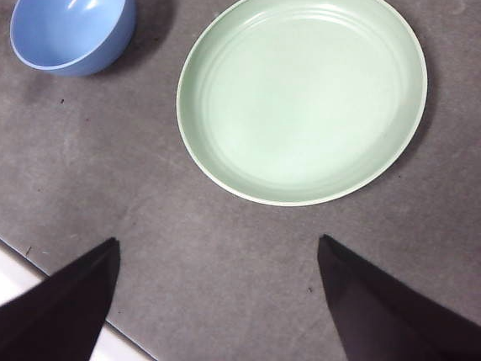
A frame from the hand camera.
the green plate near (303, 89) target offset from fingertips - right by 3 inches; up by 0 inches; forward by 9 inches
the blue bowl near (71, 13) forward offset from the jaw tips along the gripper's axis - 14 inches
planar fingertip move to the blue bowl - left by 7 inches; up by 3 inches
